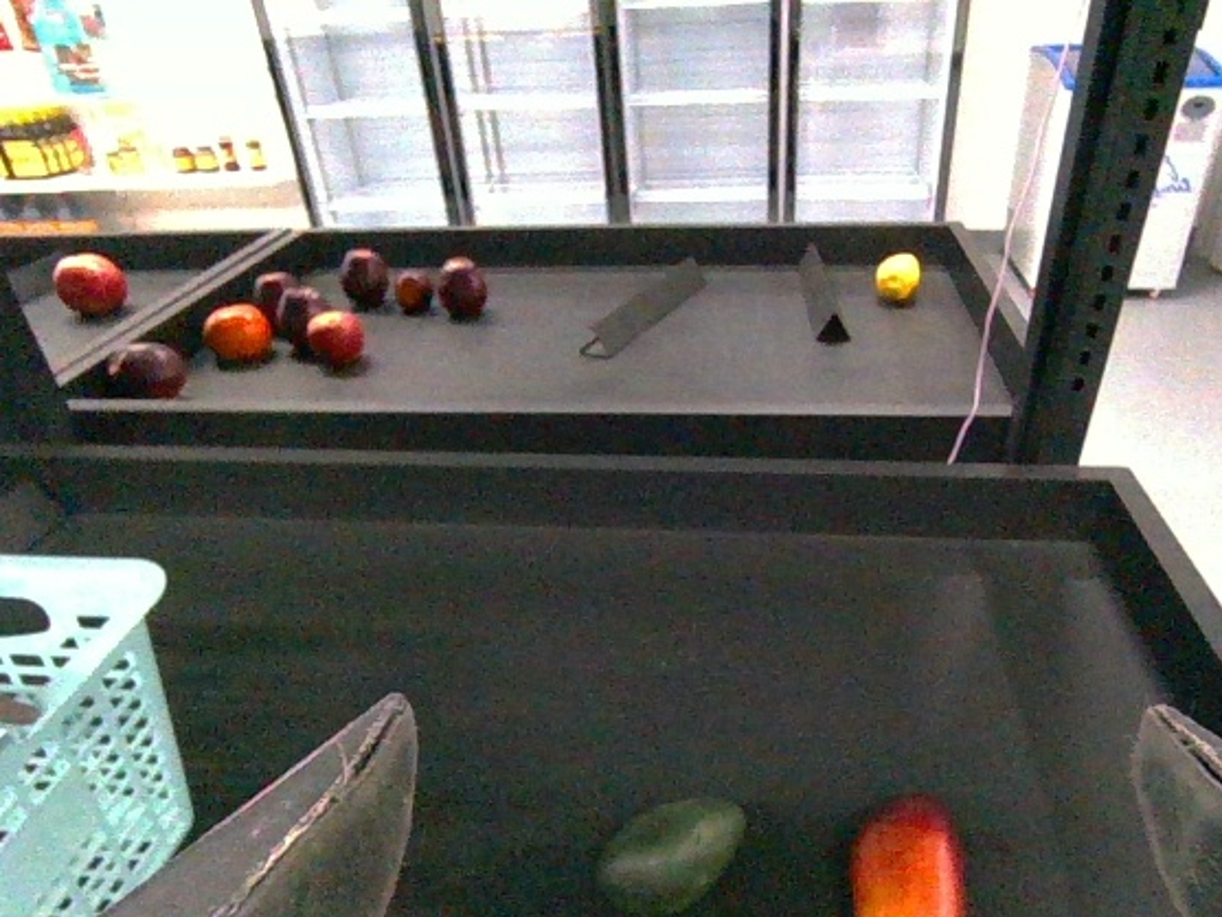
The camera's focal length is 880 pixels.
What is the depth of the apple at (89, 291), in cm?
147.1
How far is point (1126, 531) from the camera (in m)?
0.753
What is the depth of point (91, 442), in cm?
101.2
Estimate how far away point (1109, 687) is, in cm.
67.3
